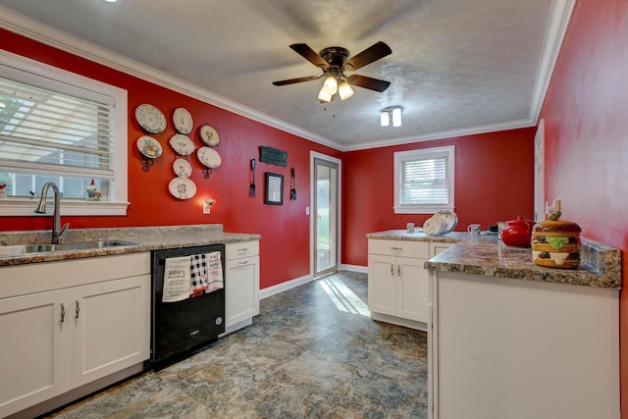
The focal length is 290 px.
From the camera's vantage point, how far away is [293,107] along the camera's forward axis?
11.3 feet

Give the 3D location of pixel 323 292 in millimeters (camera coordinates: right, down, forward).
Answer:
(127, 1134, 4008)

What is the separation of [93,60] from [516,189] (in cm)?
485

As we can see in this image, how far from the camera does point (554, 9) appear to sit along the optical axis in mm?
1754

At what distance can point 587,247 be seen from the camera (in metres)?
1.14

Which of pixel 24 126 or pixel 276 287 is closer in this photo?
pixel 24 126

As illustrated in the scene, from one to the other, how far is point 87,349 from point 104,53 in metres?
2.10

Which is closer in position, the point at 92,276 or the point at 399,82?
the point at 92,276

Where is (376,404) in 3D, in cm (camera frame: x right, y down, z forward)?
(36, 114, 172)

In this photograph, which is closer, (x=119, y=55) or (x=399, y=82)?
(x=119, y=55)

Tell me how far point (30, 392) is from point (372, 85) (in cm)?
279

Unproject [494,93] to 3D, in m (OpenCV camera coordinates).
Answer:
(1.85, -1.19, 3.02)

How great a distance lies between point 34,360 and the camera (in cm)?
154

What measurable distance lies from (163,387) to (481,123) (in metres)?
4.51

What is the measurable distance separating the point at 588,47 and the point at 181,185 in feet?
9.75

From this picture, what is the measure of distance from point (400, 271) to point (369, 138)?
2696 millimetres

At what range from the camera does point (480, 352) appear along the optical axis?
1.10 m

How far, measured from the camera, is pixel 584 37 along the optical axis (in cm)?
142

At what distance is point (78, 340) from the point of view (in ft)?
5.54

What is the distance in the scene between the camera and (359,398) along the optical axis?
1769 millimetres

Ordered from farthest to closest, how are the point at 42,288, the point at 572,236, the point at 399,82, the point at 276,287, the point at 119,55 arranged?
1. the point at 276,287
2. the point at 399,82
3. the point at 119,55
4. the point at 42,288
5. the point at 572,236

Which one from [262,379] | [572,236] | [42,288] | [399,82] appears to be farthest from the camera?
[399,82]

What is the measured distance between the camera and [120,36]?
2072 mm
